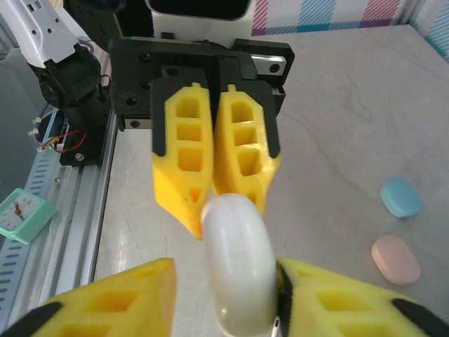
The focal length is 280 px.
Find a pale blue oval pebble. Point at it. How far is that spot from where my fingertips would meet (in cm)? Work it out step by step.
Where the fingertips would meet: at (225, 273), depth ≈ 9.3 cm
Pale blue oval pebble: at (401, 197), depth ≈ 38.4 cm
Ahead = object depth − fingertip depth = 38.4 − 9.3 = 29.1 cm
Right of the fingertips ≈ 25.2 cm
Down from the fingertips ≈ 0.4 cm
Straight-line distance = √(ahead² + right² + down²) = √(29.1² + 25.2² + 0.4²) = 38.5 cm
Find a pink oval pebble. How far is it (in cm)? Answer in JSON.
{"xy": [396, 260], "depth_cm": 33.5}
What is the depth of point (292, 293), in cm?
7.3
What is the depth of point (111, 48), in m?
0.130
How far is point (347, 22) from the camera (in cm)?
73.9
